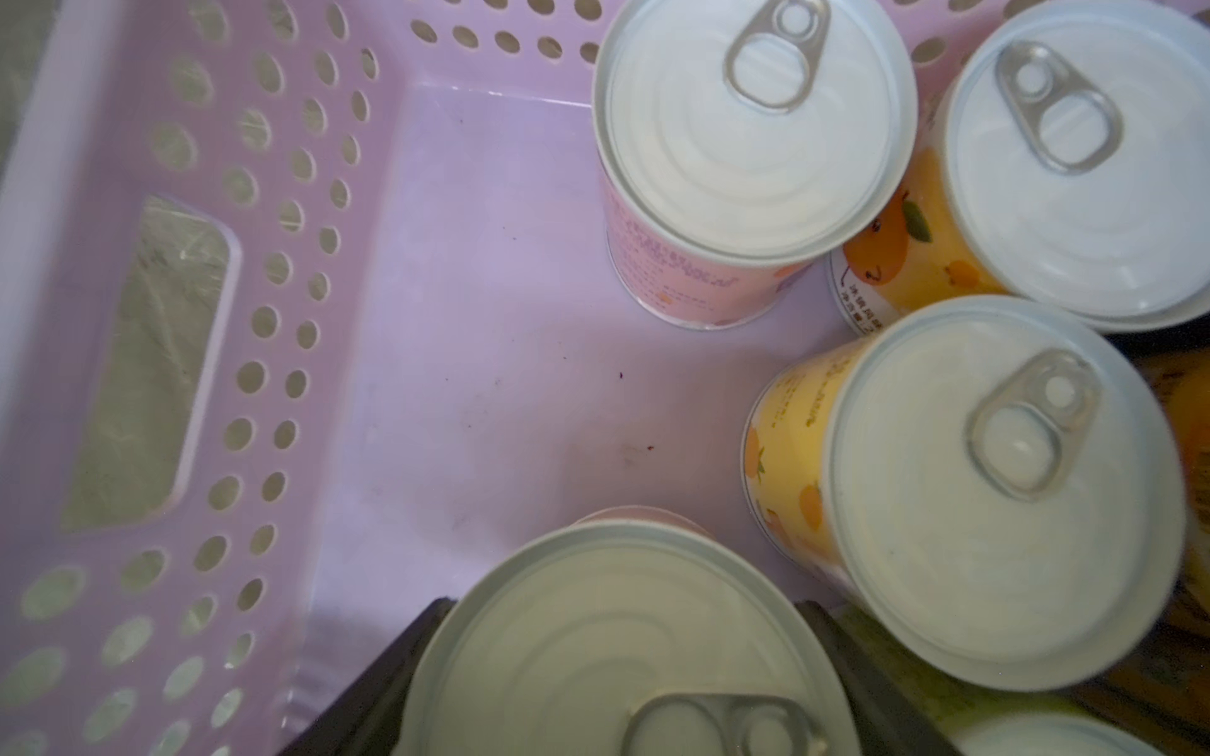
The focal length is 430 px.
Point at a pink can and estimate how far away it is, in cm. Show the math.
Position in the image: (754, 101)
Edge pixels: (601, 164), (905, 164)
Apparent span = 905 − 601 = 304 px
Actual span ≈ 7.3 cm
Depth = focal length × actual span / apparent span = 430 × 7.3 / 304 = 10.3 cm
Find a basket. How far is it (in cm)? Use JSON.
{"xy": [443, 392], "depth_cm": 15.7}
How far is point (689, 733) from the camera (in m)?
0.07
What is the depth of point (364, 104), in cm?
15.2
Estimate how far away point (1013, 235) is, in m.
0.10
